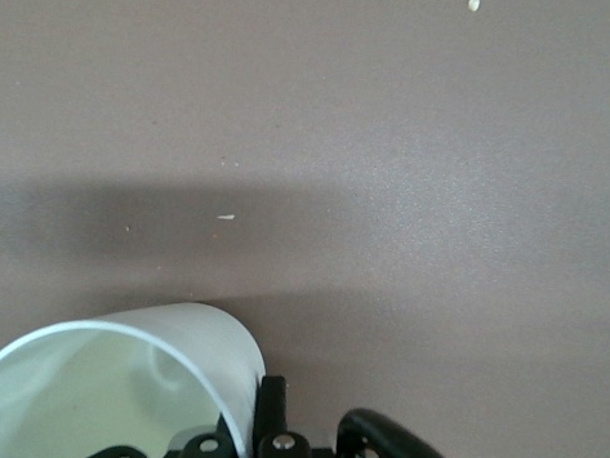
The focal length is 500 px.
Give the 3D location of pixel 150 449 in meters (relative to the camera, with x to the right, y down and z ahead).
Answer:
(-0.058, 0.082, 0.184)

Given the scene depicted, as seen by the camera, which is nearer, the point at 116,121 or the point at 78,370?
the point at 78,370

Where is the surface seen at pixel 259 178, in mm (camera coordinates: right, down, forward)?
(-18, -19, 192)

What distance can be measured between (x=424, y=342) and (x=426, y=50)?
0.369 ft

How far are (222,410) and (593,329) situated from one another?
0.509 feet

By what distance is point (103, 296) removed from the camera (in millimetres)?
192

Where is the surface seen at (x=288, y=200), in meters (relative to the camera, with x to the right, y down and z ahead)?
(-0.007, -0.011, 0.193)

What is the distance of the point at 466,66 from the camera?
0.19 metres

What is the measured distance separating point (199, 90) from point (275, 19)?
0.04 meters

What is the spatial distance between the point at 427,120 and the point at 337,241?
0.191 feet

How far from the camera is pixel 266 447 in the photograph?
116 mm

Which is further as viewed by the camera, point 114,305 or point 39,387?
point 114,305

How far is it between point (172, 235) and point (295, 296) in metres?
0.05

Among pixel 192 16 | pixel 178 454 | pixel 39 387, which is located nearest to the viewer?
pixel 178 454

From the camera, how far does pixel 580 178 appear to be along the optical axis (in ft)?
0.64

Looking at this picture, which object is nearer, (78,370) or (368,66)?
(78,370)

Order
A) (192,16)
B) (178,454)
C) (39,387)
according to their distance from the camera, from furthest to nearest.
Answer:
1. (192,16)
2. (39,387)
3. (178,454)

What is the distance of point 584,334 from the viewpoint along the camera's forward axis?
0.20m

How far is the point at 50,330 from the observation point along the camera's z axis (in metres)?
0.12

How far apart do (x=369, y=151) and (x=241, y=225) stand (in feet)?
0.19

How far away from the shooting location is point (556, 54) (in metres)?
0.19

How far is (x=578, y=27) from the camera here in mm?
193

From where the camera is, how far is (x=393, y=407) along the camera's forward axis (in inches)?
7.69
